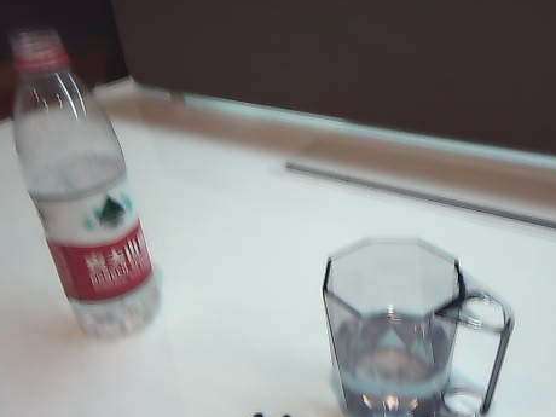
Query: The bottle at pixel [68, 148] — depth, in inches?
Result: 13.9in
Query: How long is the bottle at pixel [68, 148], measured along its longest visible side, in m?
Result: 0.222m
